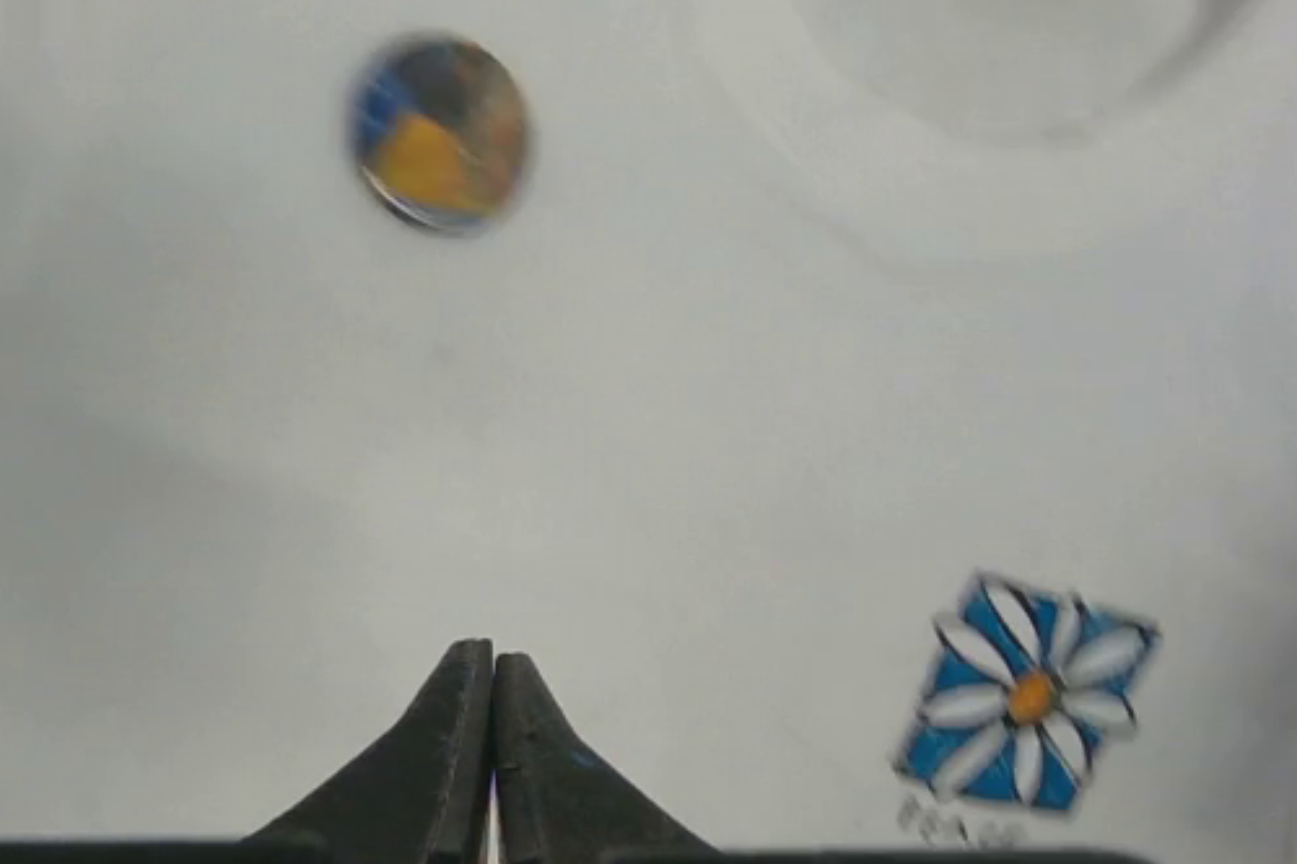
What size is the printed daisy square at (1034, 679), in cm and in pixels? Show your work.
Actual size ~ 6.9 cm
Edge pixels: (998, 803), (1058, 597)
Size in the image = sqrt((1058 - 998)**2 + (803 - 597)**2) = 215 px
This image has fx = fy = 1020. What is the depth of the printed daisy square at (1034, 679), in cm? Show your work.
Distance from the camera = focal length * actual size / size in the image = 1020 * 6.9 / 215 = 32.7 cm
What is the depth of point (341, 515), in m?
0.26
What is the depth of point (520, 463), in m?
0.26
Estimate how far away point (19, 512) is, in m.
0.24
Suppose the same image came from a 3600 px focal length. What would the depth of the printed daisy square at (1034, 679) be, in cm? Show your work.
Distance from the camera = focal length * actual size / size in the image = 3600 * 6.9 / 215 = 115.5 cm
